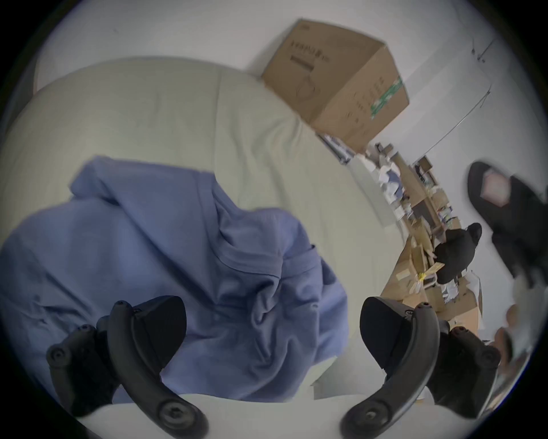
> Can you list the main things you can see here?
I can see a crumpled blue garment, a pale table, cardboard boxes, a pile of clutter, and dark gripper fingers.
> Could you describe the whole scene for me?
A crumpled blue garment lies on a pale greenish table, with dark gripper fingers in front of it. A cardboard box stands at the far edge, and more boxes and clutter are piled up on the right. The walls behind are white, and the view is tilted with dark rounded corners.
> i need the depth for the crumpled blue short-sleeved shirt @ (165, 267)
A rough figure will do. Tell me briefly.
12 cm from the camera.
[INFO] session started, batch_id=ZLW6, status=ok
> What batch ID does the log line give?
The batch ID is ZLW6.
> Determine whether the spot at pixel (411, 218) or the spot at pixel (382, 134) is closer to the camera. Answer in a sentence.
The spot at pixel (411, 218) is closer to the camera.
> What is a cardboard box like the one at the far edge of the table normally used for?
It is normally used for packing, storing or shipping goods.
